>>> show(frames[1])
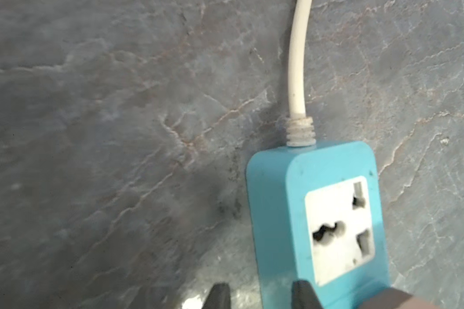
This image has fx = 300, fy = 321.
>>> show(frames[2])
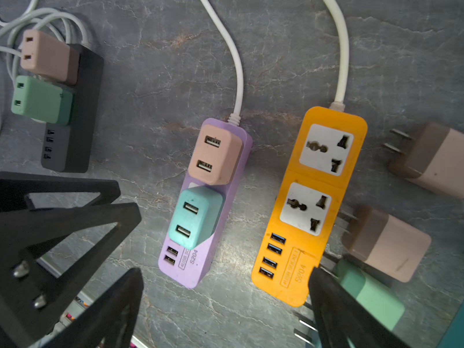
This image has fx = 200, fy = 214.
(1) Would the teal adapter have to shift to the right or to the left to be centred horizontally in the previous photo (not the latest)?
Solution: left
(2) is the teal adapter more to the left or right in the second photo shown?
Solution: left
